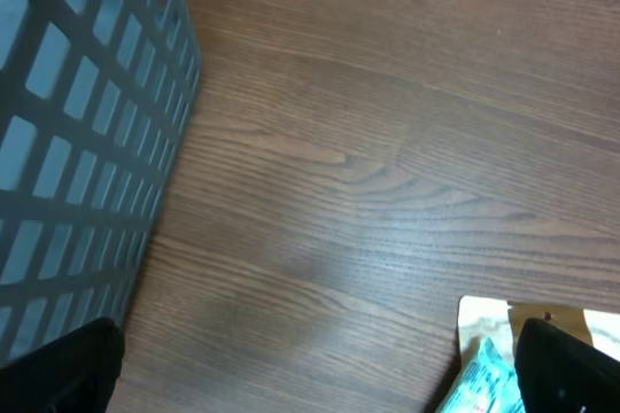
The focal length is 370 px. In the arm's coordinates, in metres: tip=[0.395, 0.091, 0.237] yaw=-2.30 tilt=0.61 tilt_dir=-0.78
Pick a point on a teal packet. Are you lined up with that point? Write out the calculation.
Teal packet: pixel (485, 390)
Going straight down, the gripper lands at: (301, 285)
Offset right in the picture ≈ 0.149 m
Offset up in the picture ≈ -0.079 m
Picture right, in the arm's axes = (cos(yaw), sin(yaw)) = (cos(-2.30), sin(-2.30)) = (-0.666, -0.746)
Picture up, in the arm's axes = (-sin(yaw), cos(yaw)) = (0.746, -0.666)
Move = offset right · picture right + offset up · picture up = 0.149 · (-0.666, -0.746) + (-0.079) · (0.746, -0.666) = (-0.158, -0.059) m
New position = tip + move = (0.395, 0.091) + (-0.158, -0.059) = (0.237, 0.032) m
Length of the move = √((-0.158)² + (-0.059)²) = 0.169 m
Lined up (within 0.02 m)? 0.169 ≥ 0.02, so no
